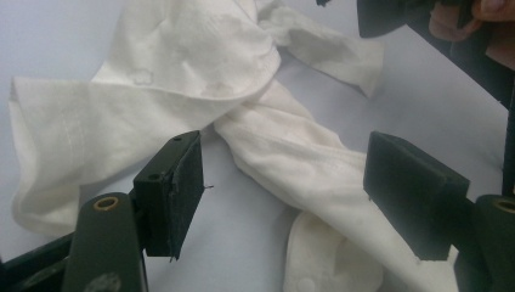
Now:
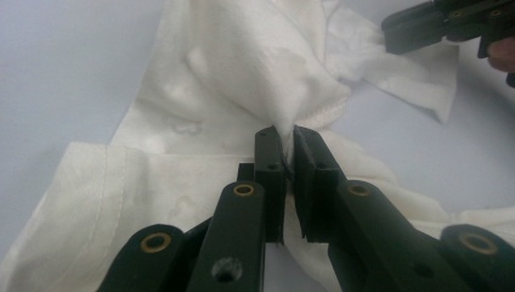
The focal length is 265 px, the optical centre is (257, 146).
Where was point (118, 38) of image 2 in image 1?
[98, 17]
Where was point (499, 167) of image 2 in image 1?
[416, 134]
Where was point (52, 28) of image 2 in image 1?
[49, 8]
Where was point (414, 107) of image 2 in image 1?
[344, 84]
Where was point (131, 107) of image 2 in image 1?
[105, 64]
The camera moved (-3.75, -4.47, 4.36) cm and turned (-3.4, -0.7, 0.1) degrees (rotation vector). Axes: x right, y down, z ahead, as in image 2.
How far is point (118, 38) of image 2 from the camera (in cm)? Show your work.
Same point in image 1: (98, 17)
Lens distortion: small
Without the rotation = (98, 17) rotated by (3.4, 0.7, -0.1) degrees = (97, -2)
Parallax in y = -2 - 38 = -40 px
Pixels from centre = -2 - 146 = -148 px
Depth = (focal length * move down - pixels from centre * move ahead) / parallax = (265 * (-4.47) - (-148) * 4.36) / (-40) = (-1184.55 - (-645.28)) / (-40) = -539.27 / (-40) = 13.5 cm
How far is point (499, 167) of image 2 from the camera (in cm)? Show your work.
Same point in image 1: (416, 134)
Lens distortion: small
Without the rotation = (416, 134) rotated by (3.4, 0.7, -0.1) degrees = (421, 118)
Parallax in x = 421 - 499 = -78 px
Pixels from centre = 421 - 257 = 164 px
Depth = (focal length * move right - pixels from centre * move ahead) / parallax = (265 * (-3.75) - 164 * 4.36) / (-78) = (-993.75 - 715.04) / (-78) = -1708.79 / (-78) = 21.9 cm
